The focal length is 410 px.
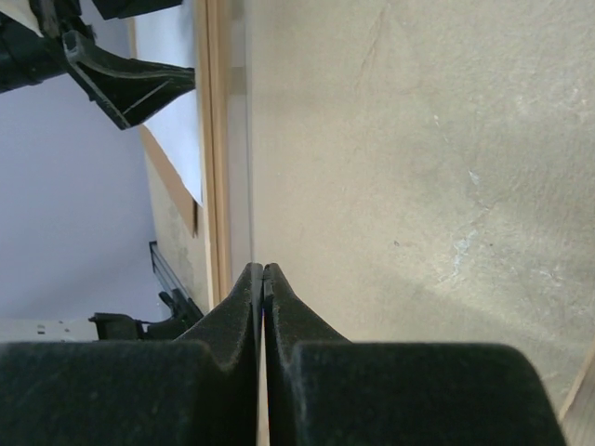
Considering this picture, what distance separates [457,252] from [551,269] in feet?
0.116

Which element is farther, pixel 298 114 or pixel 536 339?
pixel 298 114

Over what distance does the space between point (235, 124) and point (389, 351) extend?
0.317 meters

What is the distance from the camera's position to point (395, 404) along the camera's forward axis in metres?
0.031

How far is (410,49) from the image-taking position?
0.167 metres

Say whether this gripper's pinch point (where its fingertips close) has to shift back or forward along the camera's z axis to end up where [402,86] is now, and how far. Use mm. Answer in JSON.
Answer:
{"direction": "forward", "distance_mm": 25}

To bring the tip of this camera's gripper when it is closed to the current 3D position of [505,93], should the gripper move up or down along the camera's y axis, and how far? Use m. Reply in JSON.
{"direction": "up", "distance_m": 0.060}

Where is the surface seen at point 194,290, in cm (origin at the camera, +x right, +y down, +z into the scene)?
(-14.8, 9.7, 56.9)

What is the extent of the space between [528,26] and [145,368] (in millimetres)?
145

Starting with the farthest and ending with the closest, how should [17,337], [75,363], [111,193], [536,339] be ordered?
1. [111,193]
2. [17,337]
3. [536,339]
4. [75,363]

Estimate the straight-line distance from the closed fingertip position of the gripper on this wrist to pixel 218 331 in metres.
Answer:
0.066

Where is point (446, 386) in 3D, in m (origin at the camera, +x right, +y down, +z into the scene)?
(0.012, 0.013, 0.032)

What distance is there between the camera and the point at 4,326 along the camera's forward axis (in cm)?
44.9

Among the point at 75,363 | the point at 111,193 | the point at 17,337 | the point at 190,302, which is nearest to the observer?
the point at 75,363

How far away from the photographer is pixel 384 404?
3.1 cm

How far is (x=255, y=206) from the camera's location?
330 millimetres

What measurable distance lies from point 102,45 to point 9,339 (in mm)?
498

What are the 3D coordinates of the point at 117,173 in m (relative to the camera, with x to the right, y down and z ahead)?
(-0.341, -0.094, 0.741)

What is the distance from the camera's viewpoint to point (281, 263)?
0.308 meters

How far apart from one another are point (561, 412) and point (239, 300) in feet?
0.391

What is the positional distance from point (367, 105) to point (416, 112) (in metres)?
0.030

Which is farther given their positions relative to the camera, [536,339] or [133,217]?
[133,217]

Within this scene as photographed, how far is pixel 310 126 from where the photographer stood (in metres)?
0.237

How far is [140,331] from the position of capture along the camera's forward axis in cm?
55.1

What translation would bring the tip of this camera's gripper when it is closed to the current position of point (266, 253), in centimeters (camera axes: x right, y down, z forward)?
(-1.3, 0.7, 17.8)

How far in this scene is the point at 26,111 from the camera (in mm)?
638

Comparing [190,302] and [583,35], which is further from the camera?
[190,302]
